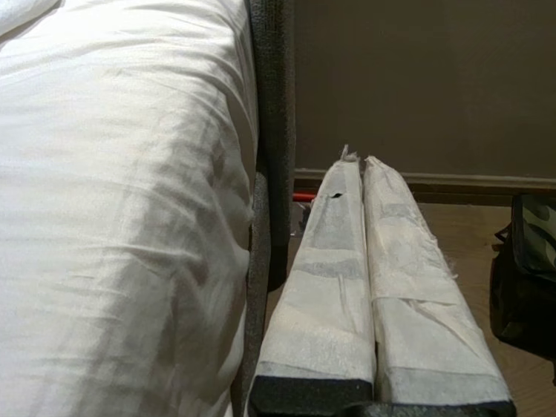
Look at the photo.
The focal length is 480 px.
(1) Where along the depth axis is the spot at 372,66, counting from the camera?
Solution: 34.1in.
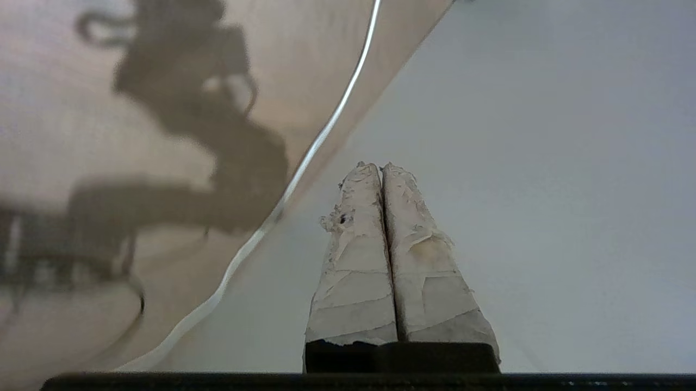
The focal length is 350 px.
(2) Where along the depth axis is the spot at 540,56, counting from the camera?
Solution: 19.0in.
